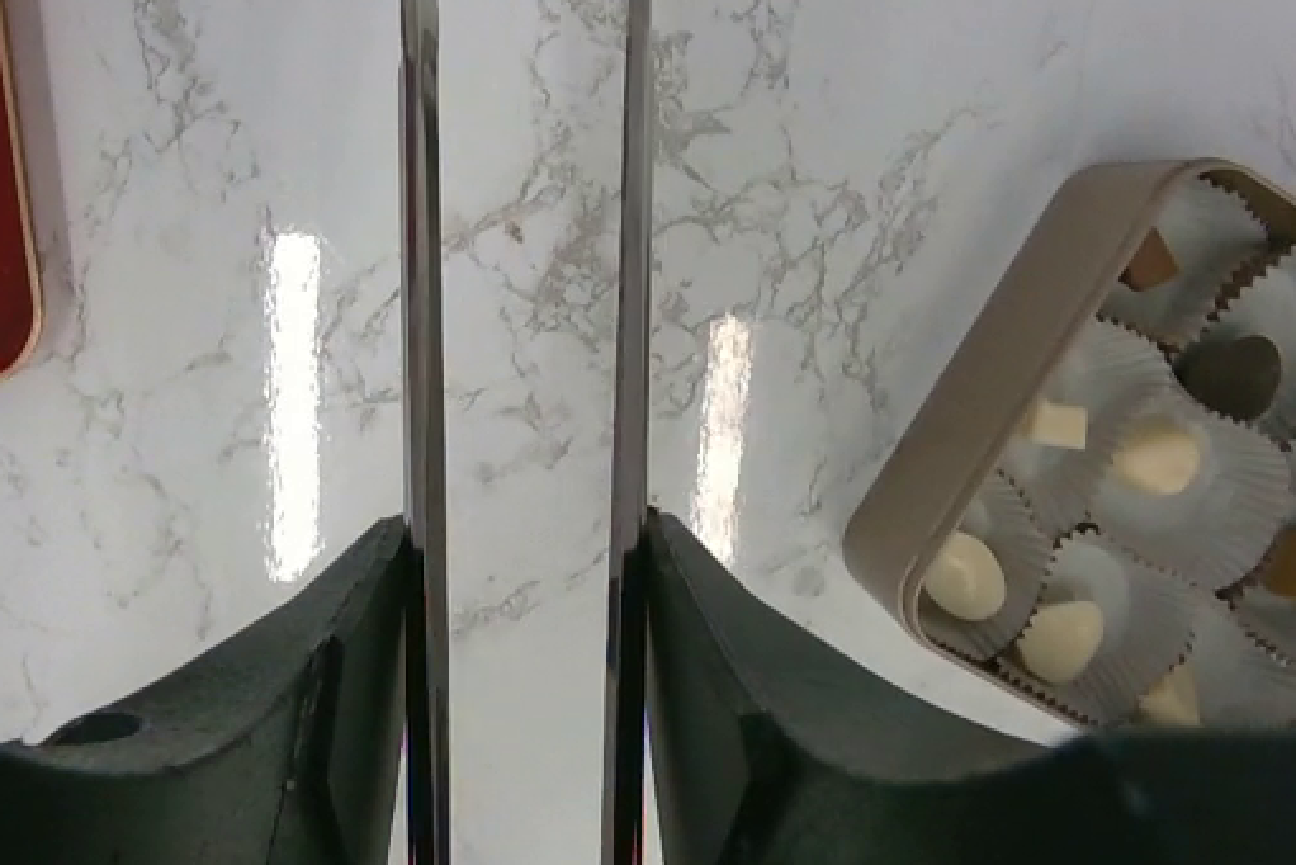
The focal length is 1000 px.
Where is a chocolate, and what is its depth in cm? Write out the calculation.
Pixel: (1233, 376)
Opposite edges: (1180, 377), (1279, 377)
Size in pixels = 1279 - 1180 = 99 px
Actual size ≈ 3.7 cm
Distance from the camera = focal length · actual size / size in pixels = 1000 · 3.7 / 99 = 37.4 cm
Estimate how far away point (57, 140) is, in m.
0.338
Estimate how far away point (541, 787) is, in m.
0.401
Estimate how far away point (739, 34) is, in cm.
34.4
